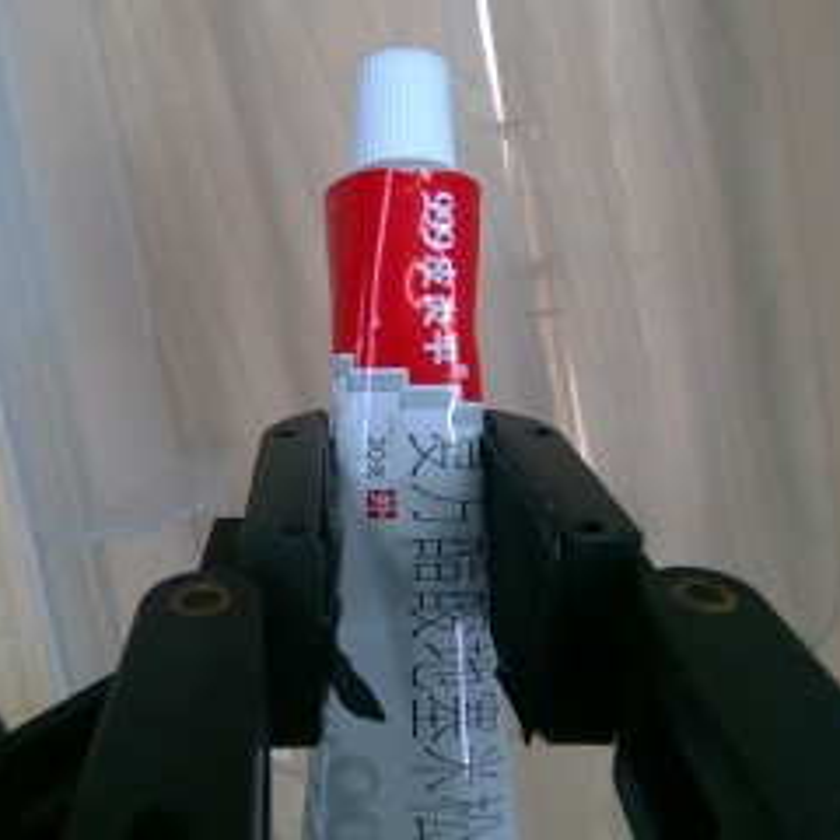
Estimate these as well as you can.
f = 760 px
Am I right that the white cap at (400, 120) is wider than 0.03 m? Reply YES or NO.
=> NO
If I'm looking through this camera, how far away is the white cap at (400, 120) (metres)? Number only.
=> 0.107
